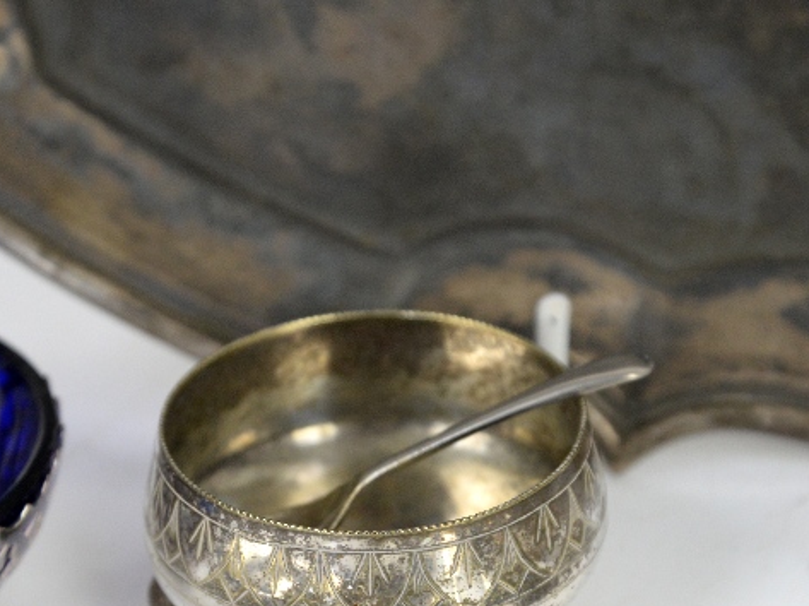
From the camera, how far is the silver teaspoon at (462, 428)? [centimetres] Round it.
37 centimetres
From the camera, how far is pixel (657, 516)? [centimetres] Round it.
41 centimetres
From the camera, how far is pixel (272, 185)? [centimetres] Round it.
46 centimetres
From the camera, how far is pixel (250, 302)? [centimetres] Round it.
45 centimetres
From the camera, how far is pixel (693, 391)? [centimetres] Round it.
43 centimetres
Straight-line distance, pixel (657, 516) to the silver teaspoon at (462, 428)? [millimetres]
58 millimetres
